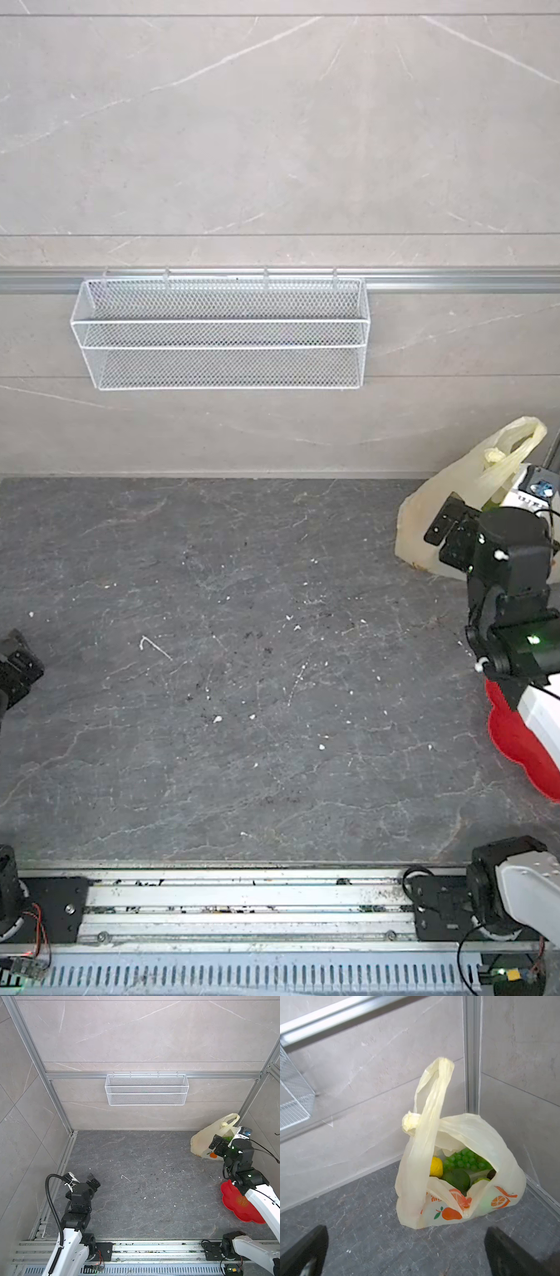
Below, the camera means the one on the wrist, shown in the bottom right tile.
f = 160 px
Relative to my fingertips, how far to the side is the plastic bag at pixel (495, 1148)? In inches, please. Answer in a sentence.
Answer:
With respect to the gripper tips, the lateral displacement of the plastic bag at pixel (495, 1148) is 4.1 inches right.
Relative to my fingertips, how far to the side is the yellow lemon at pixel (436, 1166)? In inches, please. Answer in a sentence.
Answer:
With respect to the gripper tips, the lateral displacement of the yellow lemon at pixel (436, 1166) is 3.5 inches right.
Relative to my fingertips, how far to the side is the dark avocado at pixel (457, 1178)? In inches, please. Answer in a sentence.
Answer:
With respect to the gripper tips, the lateral displacement of the dark avocado at pixel (457, 1178) is 5.4 inches right.
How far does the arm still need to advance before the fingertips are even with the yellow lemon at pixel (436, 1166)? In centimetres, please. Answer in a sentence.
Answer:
Projected onto the approach axis, the distance from the fingertips to the yellow lemon at pixel (436, 1166) comes to 32.1 centimetres.
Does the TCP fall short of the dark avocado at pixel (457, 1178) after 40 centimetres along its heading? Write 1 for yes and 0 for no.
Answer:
0
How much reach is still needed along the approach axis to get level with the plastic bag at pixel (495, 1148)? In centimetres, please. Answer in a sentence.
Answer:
The along-axis distance from the fingertips to the plastic bag at pixel (495, 1148) works out to 10.1 centimetres.
